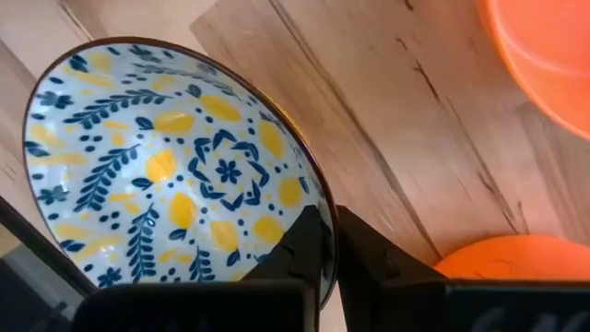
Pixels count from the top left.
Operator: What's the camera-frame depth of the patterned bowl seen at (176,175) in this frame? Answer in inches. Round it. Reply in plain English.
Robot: The distance between the lens and the patterned bowl seen at (176,175) is 6 inches.
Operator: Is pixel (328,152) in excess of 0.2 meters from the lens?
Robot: Nope
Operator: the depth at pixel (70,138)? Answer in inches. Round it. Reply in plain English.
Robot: From the viewpoint of this photo, pixel (70,138) is 5 inches away.
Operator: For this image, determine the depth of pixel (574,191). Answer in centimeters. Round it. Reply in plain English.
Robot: In camera coordinates, pixel (574,191) has a depth of 13 centimeters.
